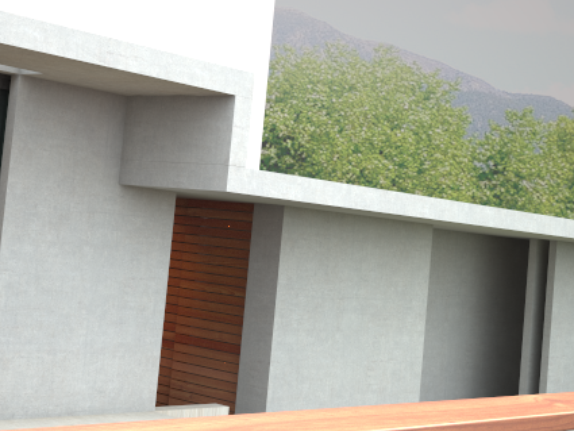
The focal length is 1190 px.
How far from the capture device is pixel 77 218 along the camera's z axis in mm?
11825

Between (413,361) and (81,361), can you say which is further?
(413,361)

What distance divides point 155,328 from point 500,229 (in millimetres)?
5189

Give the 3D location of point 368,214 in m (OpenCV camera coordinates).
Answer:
(0.97, -0.03, 14.70)

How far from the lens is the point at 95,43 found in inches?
389

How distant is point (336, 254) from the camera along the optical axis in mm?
15238

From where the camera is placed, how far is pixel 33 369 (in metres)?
11.5

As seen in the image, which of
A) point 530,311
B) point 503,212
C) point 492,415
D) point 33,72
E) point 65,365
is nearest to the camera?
point 492,415

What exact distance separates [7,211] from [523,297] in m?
13.1

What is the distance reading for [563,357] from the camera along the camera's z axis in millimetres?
20228

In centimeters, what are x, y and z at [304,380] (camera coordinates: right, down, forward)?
(20, 200, 1487)

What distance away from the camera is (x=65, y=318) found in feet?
38.7

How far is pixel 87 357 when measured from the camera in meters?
12.1

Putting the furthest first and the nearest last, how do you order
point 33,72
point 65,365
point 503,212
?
point 503,212 → point 65,365 → point 33,72

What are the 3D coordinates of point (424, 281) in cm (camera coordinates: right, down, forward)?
(188, 90, 1686)

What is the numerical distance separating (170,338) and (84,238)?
164 inches

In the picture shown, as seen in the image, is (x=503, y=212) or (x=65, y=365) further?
(x=503, y=212)

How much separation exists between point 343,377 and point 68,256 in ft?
16.4

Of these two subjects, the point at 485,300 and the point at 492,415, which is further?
the point at 485,300

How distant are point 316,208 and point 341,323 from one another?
67.9 inches

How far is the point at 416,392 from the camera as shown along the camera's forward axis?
16.8 meters

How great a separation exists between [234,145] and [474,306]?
1044 centimetres

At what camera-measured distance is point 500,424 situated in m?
1.96
